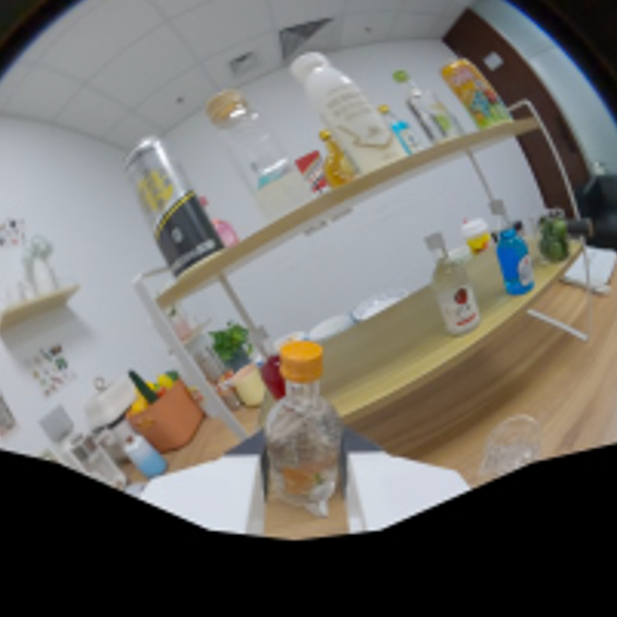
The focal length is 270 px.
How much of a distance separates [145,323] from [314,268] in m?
1.281

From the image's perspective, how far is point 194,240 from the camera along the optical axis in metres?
0.201

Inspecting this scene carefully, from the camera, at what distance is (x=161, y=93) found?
3.984 feet

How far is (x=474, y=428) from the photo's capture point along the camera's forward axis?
28.1cm

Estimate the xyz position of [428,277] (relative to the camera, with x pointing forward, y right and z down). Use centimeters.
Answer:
(206.5, 99.6, -24.7)

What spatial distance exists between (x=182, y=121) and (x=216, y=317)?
5.946 ft

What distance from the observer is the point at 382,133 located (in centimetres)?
18.4

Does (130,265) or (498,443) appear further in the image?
(130,265)

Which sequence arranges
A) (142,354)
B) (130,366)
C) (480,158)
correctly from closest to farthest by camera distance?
1. (130,366)
2. (142,354)
3. (480,158)

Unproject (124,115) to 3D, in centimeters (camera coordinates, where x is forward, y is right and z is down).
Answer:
(117.3, -131.9, -140.4)

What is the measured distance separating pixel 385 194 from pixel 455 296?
1.957 meters

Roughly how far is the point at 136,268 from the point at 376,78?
8.040 ft

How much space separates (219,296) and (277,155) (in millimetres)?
2022

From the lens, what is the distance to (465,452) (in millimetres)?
256

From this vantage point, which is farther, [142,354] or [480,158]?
[480,158]

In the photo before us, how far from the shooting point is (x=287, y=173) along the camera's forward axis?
0.203 metres

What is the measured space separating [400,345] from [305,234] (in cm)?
180.7

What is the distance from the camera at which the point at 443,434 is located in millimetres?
307

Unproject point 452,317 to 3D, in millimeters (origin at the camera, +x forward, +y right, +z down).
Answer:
(227, 136, 10)

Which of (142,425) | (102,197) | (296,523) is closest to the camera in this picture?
(296,523)

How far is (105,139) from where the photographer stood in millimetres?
1272

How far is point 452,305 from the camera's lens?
0.727ft

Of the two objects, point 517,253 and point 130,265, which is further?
point 130,265
